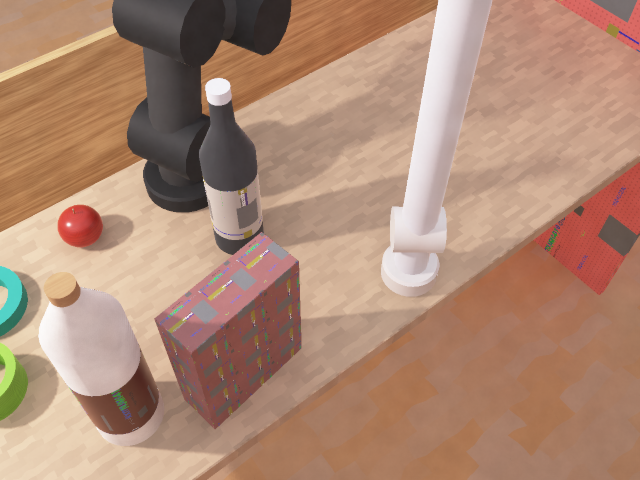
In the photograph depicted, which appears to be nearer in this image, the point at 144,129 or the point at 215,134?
the point at 215,134

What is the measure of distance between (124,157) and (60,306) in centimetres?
80.6

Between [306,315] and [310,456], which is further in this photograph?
[310,456]

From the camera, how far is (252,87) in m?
1.520

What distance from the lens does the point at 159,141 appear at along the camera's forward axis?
3.318 feet

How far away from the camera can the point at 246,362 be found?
0.844 m

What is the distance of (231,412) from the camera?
35.49 inches

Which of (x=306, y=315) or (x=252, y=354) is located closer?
(x=252, y=354)

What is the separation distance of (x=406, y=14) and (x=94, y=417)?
1.263 meters

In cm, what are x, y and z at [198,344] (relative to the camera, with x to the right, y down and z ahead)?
(-12.7, 10.9, 72.6)

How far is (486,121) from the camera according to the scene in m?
1.230

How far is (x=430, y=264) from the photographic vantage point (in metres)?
1.005

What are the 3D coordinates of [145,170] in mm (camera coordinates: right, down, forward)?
(-279, -111, 1109)

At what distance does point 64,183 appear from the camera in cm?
135.8

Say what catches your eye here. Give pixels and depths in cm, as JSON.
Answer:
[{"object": "bottle", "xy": [100, 360], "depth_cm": 70.1}]

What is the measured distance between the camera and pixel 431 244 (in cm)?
92.4

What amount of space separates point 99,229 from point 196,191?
15.7 cm

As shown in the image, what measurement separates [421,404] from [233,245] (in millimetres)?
786
